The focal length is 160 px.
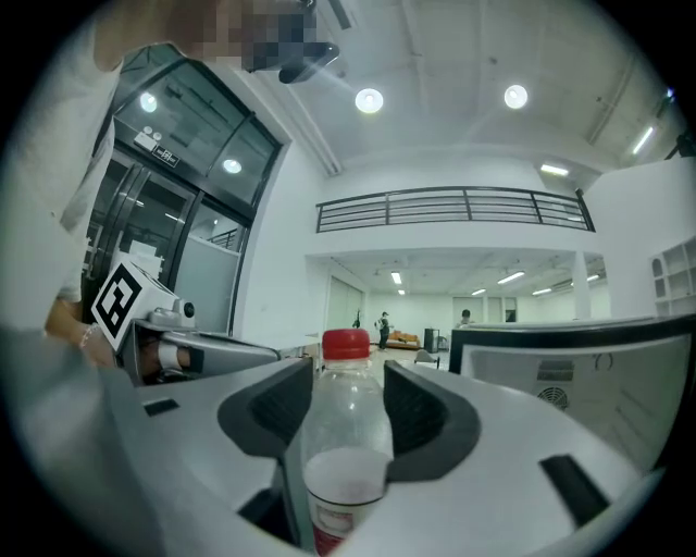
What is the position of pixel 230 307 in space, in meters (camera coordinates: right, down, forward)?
(-2.003, 0.447, 2.364)

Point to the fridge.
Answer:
[588, 366]

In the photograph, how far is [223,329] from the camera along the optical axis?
222.8 centimetres

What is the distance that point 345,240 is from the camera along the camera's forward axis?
11.222 ft

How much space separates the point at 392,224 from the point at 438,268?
1961 millimetres

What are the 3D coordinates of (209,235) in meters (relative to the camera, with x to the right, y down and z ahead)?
(-2.255, -0.721, 2.106)

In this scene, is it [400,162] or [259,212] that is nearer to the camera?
[259,212]

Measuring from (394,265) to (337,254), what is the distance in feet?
5.928

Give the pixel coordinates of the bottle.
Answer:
(346, 429)

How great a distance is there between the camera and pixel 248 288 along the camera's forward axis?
242.4 cm

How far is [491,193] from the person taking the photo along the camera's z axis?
2768 millimetres

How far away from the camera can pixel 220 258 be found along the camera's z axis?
220.9 cm

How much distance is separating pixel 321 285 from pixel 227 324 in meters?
2.590

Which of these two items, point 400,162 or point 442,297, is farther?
point 442,297

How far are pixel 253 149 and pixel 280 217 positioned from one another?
164.8 centimetres

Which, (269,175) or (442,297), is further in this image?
(442,297)

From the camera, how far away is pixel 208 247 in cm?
201.2

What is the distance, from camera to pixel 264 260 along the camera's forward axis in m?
2.741

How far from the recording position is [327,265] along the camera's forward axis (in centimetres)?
480.8
